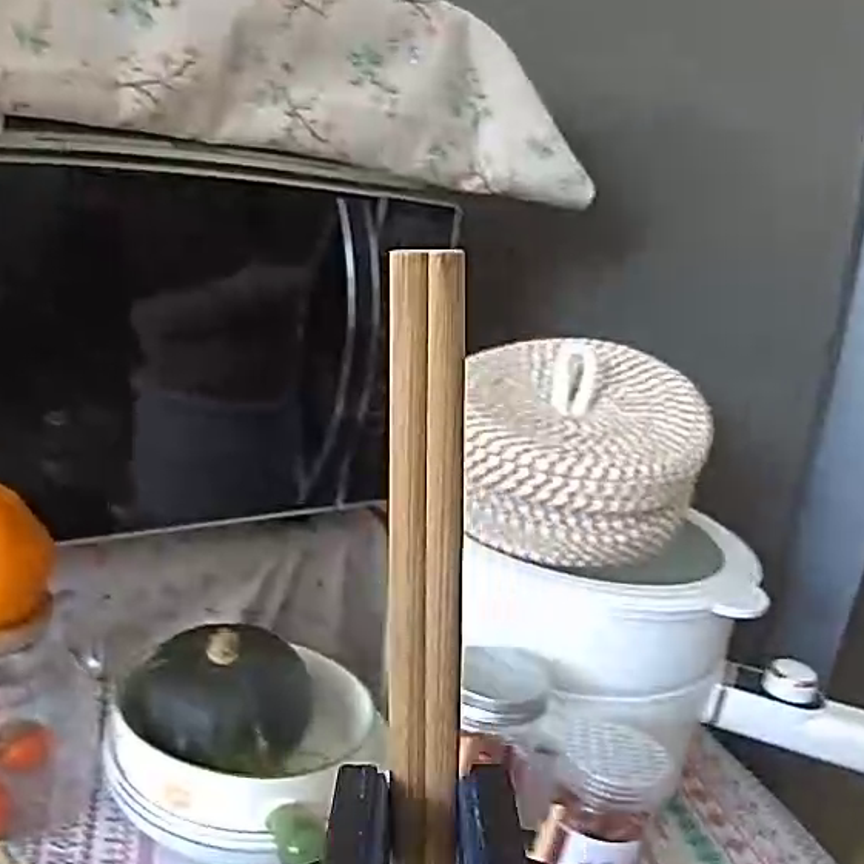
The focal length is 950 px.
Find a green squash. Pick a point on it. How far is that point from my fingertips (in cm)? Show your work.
Where the fingertips would meet: pixel (425, 799), depth ~ 13.1 cm
Green squash: pixel (219, 698), depth ~ 50.6 cm
Ahead = object depth - fingertip depth = 50.6 - 13.1 = 37.5 cm
Right of the fingertips ~ -11.3 cm
Down from the fingertips ~ 4.5 cm
Total distance = sqrt(ahead**2 + right**2 + down**2) = sqrt(37.5**2 + (-11.3)**2 + 4.5**2) = 39.4 cm
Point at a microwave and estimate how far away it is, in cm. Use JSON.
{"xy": [150, 322], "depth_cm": 58.0}
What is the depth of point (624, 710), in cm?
54.2
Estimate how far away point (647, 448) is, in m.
0.510
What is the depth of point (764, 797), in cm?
67.4
